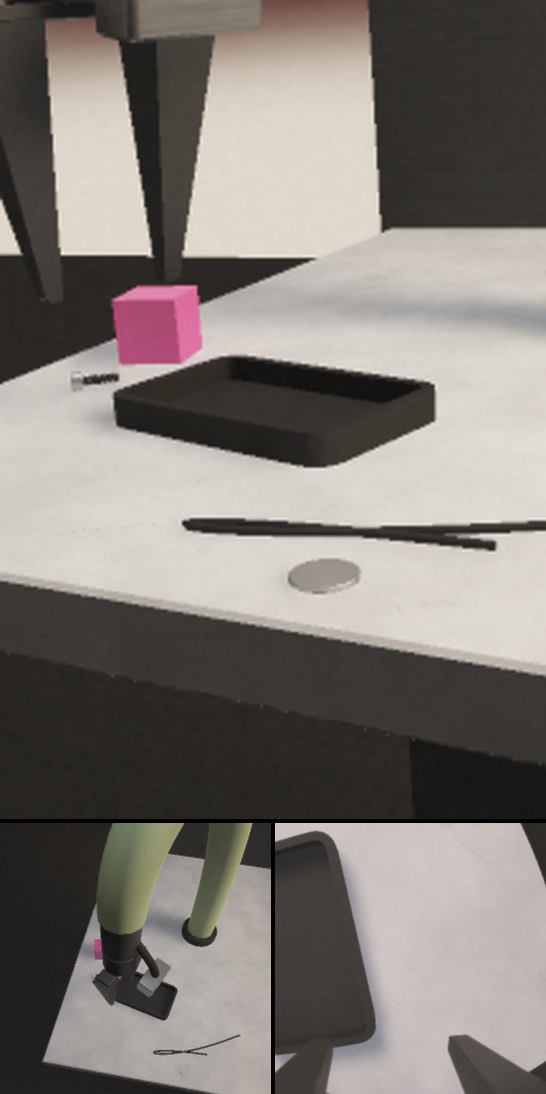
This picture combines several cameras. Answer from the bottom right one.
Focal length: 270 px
1. How far does point column 357, row 1014 sit from the tray at column 293, row 944?
6.0 centimeters.
2. Work out how far the tray at column 293, row 944 is from the camera's viewpoint.
15.1 centimeters.
3. Where along the depth axis is point column 406, row 916, counting from the camera?
16.3 centimeters.
